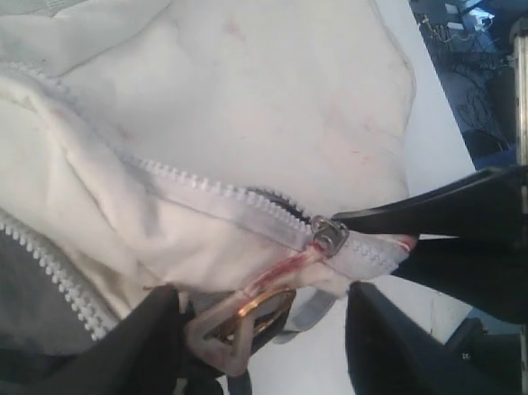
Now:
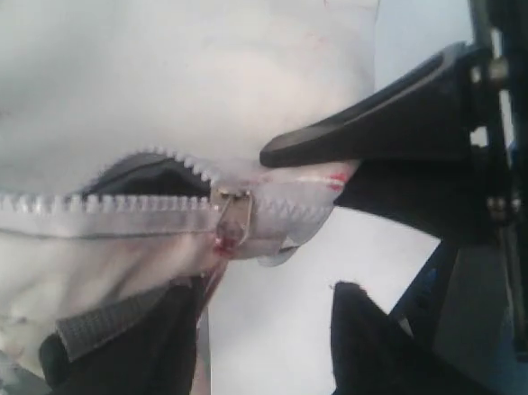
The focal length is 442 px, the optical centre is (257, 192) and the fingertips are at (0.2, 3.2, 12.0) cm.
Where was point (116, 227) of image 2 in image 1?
[257, 224]
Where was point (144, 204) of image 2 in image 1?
[277, 212]
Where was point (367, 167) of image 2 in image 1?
[421, 246]
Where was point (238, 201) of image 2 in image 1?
[334, 231]
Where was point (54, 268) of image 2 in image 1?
[215, 242]
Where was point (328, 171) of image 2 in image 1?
[397, 237]
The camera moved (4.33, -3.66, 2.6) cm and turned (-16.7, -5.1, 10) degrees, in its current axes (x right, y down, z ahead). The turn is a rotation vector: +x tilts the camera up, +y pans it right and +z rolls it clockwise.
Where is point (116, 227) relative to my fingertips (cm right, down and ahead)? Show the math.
Match in image 1: (257, 224)
Lens distortion: small
With the camera's turn undone = (257, 224) rotated by (16.7, 5.1, -10) degrees = (291, 90)
Shift in x = 291 - 116 = 175 px
Pixels from centre = 291 - 257 = 34 px
Depth = (focal length * move right - pixels from centre * move ahead) / shift = (442 * 4.33 - 34 * 2.6) / 175 = (1913.86 - 88.4) / 175 = 1825.46 / 175 = 10.4 cm
Right of the camera = (x - centre x) * depth / focal length = (116 - 257) * 10.4 / 442 = -3.3 cm
Down from the camera = (y - centre y) * depth / focal length = (227 - 192) * 10.4 / 442 = 0.8 cm
From the fingertips = (right, down, depth) - fingertips = (-3.3, 0.8, 10.4) - (0.2, 3.2, 12.0) = (-3.5, -2.4, -1.6) cm
Between the fingers? no
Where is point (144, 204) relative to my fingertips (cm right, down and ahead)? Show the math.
Match in image 1: (277, 212)
Lens distortion: small
With the camera's turn undone = (277, 212) rotated by (16.7, 5.1, -10) degrees = (310, 74)
Shift in x = 310 - 144 = 166 px
Pixels from centre = 310 - 257 = 53 px
Depth = (focal length * move right - pixels from centre * move ahead) / shift = (442 * 4.33 - 53 * 2.6) / 166 = (1913.86 - 137.8) / 166 = 1776.06 / 166 = 10.7 cm
Right of the camera = (x - centre x) * depth / focal length = (144 - 257) * 10.7 / 442 = -2.7 cm
Down from the camera = (y - centre y) * depth / focal length = (204 - 192) * 10.7 / 442 = 0.3 cm
From the fingertips = (right, down, depth) - fingertips = (-2.7, 0.3, 10.7) - (0.2, 3.2, 12.0) = (-2.9, -2.9, -1.3) cm
Between the fingers? no
